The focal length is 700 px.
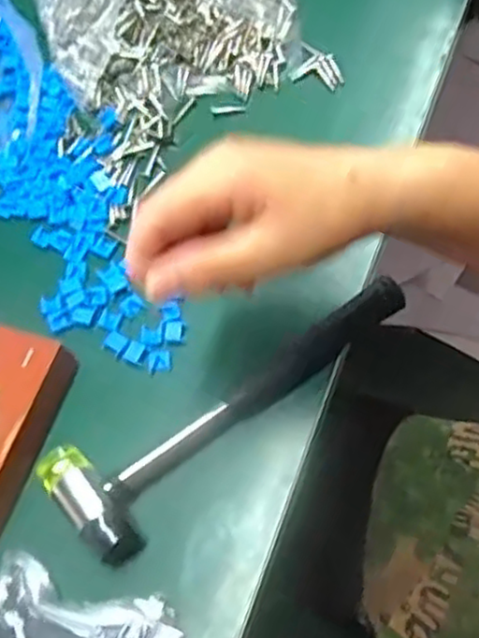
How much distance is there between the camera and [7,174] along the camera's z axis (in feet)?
1.817

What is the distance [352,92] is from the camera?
544mm

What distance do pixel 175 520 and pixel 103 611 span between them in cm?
6.4

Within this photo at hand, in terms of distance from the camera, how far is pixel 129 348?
0.467 m

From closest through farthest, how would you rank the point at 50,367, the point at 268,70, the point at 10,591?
the point at 10,591 < the point at 50,367 < the point at 268,70

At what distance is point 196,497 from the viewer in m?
0.421

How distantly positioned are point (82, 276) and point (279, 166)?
0.208 meters

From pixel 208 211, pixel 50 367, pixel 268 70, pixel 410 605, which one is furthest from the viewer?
pixel 268 70

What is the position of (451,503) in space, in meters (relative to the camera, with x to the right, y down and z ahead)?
(0.164, 0.143, 0.519)

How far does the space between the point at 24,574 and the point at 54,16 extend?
439mm

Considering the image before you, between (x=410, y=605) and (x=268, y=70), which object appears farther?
(x=268, y=70)

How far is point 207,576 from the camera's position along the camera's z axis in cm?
39.3

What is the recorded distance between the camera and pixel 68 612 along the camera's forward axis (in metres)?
0.383

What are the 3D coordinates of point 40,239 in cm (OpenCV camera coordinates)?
(-13.9, -5.4, 52.2)

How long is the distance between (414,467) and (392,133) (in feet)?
0.840

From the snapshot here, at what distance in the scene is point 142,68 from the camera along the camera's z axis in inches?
22.75

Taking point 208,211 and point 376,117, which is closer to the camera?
point 208,211

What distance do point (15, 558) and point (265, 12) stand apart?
440 mm

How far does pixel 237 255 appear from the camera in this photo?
0.339 m

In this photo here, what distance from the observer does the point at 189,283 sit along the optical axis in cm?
34.7

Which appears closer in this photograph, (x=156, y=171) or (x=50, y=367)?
(x=50, y=367)

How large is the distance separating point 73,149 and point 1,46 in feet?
0.414

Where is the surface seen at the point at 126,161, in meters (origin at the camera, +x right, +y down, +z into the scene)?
(-0.080, -0.113, 0.538)
